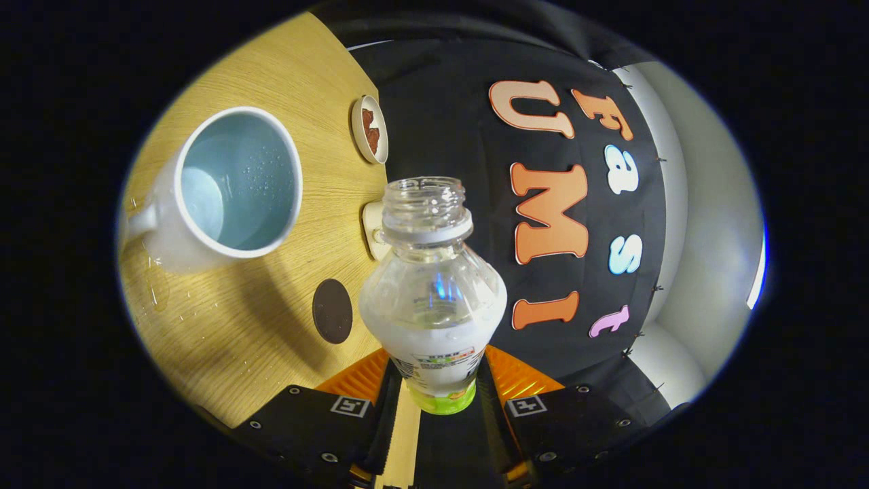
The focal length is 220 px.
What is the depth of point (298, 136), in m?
0.231
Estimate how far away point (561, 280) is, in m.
0.720
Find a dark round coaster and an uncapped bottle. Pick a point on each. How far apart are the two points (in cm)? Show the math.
Dark round coaster: pixel (332, 312), depth ≈ 29.2 cm
Uncapped bottle: pixel (432, 292), depth ≈ 7.9 cm
Gap in the image plane ≈ 17.8 cm
Depth gap = 29.2 - 7.9 = 21.3 cm
Distance = √(gap in the image plane² + depth gap²) = √(17.8² + 21.3²) = 27.8 cm
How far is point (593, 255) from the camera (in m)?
0.703
